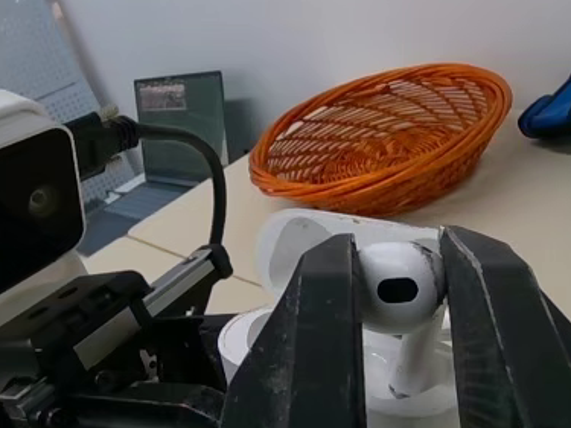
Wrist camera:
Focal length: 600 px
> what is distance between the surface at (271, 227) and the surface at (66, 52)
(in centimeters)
136.8
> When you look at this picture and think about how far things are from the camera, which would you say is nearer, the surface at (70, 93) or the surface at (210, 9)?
surface at (210, 9)
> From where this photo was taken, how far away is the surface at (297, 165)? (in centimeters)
71.1
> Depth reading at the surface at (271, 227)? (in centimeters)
14.5
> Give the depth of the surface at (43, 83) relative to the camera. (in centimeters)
135.7
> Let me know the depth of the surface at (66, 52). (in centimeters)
137.0
